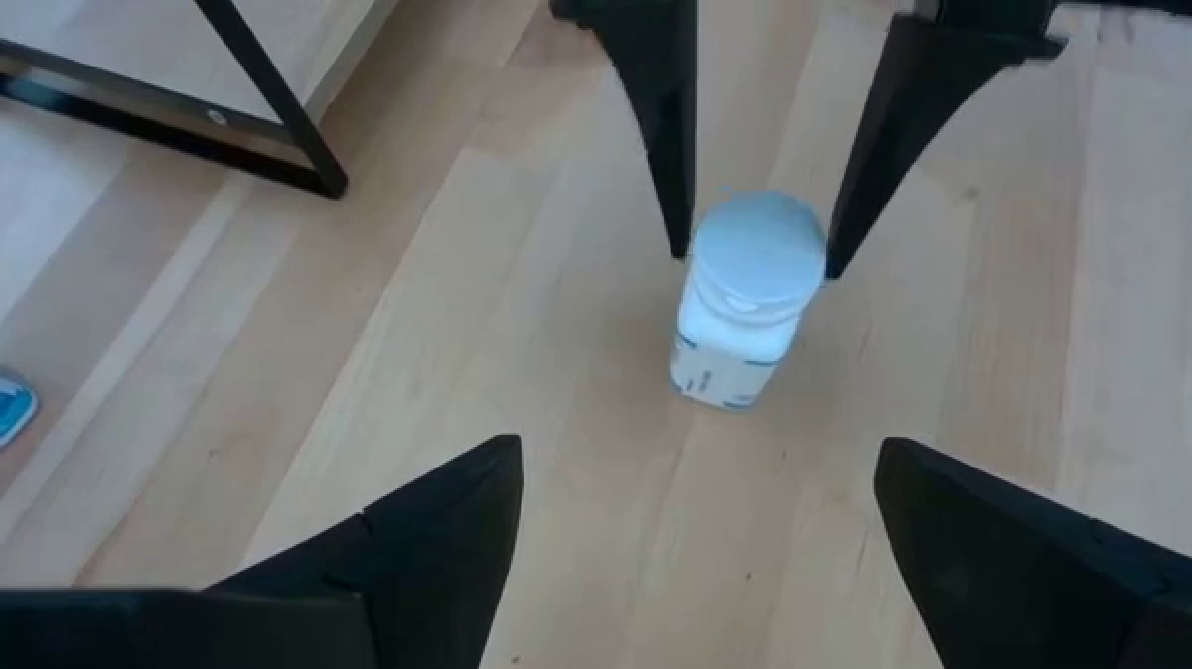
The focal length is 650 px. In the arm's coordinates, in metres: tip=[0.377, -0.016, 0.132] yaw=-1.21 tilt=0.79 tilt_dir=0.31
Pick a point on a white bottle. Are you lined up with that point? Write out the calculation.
White bottle: at (757, 270)
Spot straight below the gripper: (651, 574)
Error right in the image ≈ 0.026 m
Error up in the image ≈ 0.074 m
Image right, in the arm's axes = (cos(yaw), sin(yaw)) = (cos(-1.21), sin(-1.21)) = (0.353, -0.936)
Image up, in the arm's axes = (-sin(yaw), cos(yaw)) = (0.936, 0.353)
Move = error right × image right + error up × image up = 0.026 × (0.353, -0.936) + 0.074 × (0.936, 0.353) = (0.078, 0.002) m
New position = tip + move = (0.377, -0.016) + (0.078, 0.002) = (0.455, -0.014) m
Distance to move = √(0.078² + 0.002²) = 0.078 m
Lined up (within 0.02 m)? 0.078 ≥ 0.02, so no
